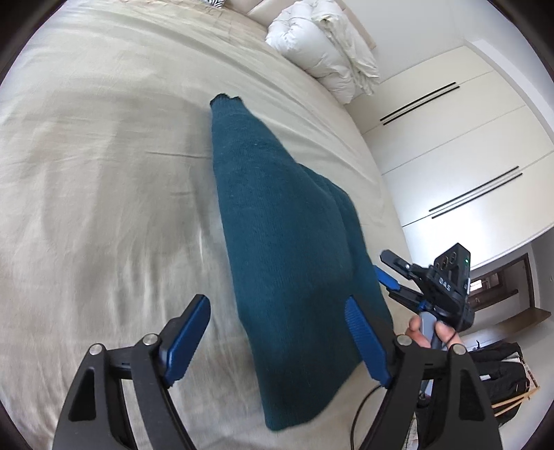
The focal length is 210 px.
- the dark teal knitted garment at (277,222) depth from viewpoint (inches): 6.3
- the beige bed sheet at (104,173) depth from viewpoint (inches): 4.9
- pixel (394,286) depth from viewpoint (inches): 11.2
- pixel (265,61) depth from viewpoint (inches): 19.2
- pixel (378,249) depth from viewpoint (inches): 18.5
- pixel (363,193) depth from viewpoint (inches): 21.8
